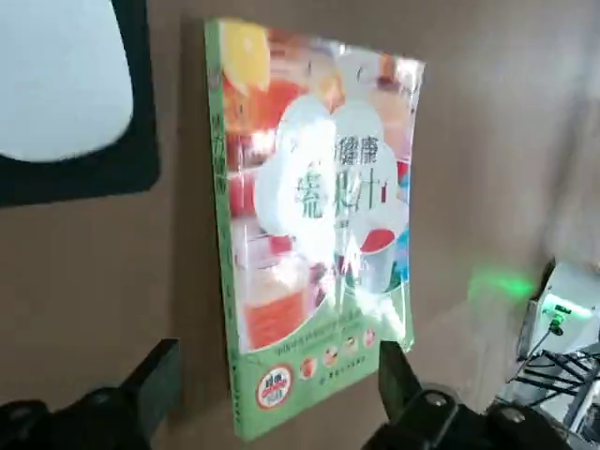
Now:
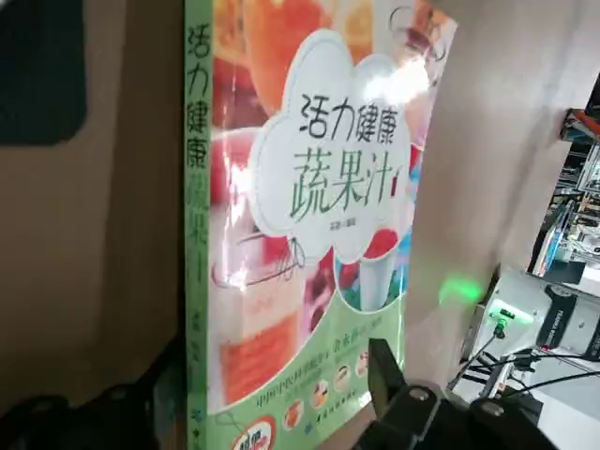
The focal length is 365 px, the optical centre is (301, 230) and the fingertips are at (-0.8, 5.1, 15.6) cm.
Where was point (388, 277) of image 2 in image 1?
[389, 268]
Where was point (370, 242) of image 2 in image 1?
[365, 239]
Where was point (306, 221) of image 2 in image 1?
[302, 225]
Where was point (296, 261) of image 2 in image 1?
[298, 253]
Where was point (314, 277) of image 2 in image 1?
[315, 266]
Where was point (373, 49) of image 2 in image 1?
[346, 99]
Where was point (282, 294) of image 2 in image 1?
[289, 276]
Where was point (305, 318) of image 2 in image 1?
[310, 295]
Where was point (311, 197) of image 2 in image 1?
[305, 207]
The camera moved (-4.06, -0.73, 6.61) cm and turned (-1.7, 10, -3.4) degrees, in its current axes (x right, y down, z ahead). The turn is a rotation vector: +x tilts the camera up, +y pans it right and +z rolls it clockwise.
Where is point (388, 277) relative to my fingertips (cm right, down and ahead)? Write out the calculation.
Same point in image 1: (389, 268)
Lens distortion: small
With the camera's turn undone = (389, 268) rotated by (1.7, -10, 3.4) degrees = (322, 259)
Disparity in x = 322 − 388 = -66 px
Pixels from centre = 322 − 301 = 21 px
Depth = (focal length × move right − pixels from centre × move ahead) / disparity = (365 × (-4.06) − 21 × 6.61) / (-66) = (-1481.9 − 138.81) / (-66) = -1620.71 / (-66) = 24.6 cm
Right of the camera = (x − centre x) × depth / focal length = (388 − 301) × 24.6 / 365 = 5.9 cm
Down from the camera = (y − centre y) × depth / focal length = (277 − 230) × 24.6 / 365 = 3.2 cm
Offset = (right, down, depth) − fingertips = (5.9, 3.2, 24.6) − (-0.8, 5.1, 15.6) = (6.7, -1.9, 9.0) cm
Would the fingertips close on that exact spot? no
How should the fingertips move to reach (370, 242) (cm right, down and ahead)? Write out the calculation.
Same point in image 1: (365, 239)
Lens distortion: small
With the camera's turn undone = (365, 239) rotated by (1.7, -10, 3.4) degrees = (300, 230)
Disparity in x = 300 − 370 = -70 px
Pixels from centre = 300 − 301 = -1 px
Depth = (focal length × move right − pixels from centre × move ahead) / disparity = (365 × (-4.06) − (-1) × 6.61) / (-70) = (-1481.9 − (-6.61)) / (-70) = -1475.29 / (-70) = 21.1 cm
Right of the camera = (x − centre x) × depth / focal length = (370 − 301) × 21.1 / 365 = 4.0 cm
Down from the camera = (y − centre y) × depth / focal length = (242 − 230) × 21.1 / 365 = 0.7 cm
Offset = (right, down, depth) − fingertips = (4.0, 0.7, 21.1) − (-0.8, 5.1, 15.6) = (4.8, -4.4, 5.5) cm
Would the fingertips close on that exact spot? no
